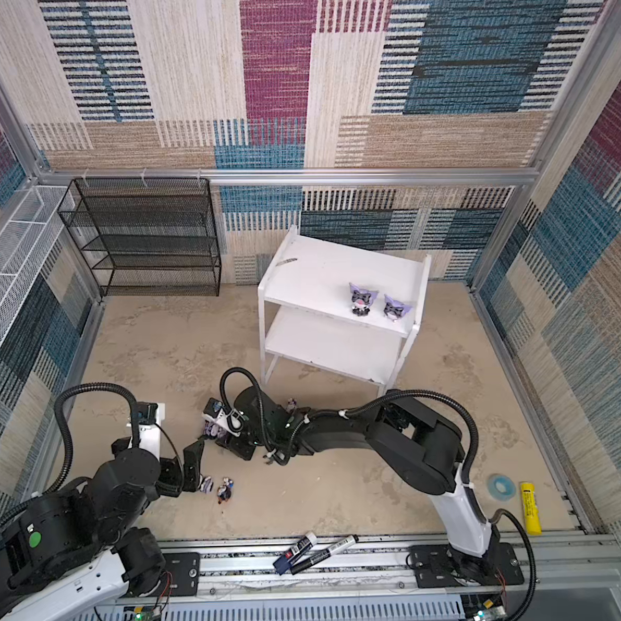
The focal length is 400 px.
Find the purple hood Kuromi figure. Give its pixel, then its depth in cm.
(393, 309), 68.0 cm
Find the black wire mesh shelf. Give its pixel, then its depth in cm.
(141, 243), 114.0 cm
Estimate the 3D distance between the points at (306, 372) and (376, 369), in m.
0.233
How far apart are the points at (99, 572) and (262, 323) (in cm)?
50.1
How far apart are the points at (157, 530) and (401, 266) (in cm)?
73.3
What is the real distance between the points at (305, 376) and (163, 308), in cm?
47.6
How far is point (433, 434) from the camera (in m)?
0.551
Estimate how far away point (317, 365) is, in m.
0.859
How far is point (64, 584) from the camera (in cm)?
59.3
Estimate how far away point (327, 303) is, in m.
0.740
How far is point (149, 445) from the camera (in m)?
0.585
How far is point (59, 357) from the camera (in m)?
1.063
